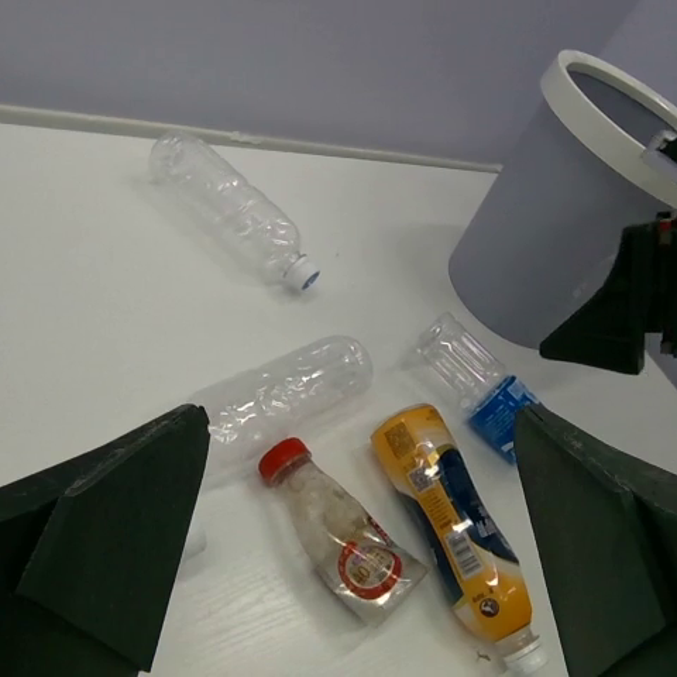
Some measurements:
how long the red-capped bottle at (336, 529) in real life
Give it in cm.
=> Approx. 14.4 centimetres
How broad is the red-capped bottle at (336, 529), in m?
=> Approx. 0.053 metres
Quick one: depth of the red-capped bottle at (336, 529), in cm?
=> Approx. 40.3 centimetres
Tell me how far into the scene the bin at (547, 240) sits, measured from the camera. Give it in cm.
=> Approx. 59.2 centimetres
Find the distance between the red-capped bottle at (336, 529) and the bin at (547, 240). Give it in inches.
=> Approx. 14.8 inches
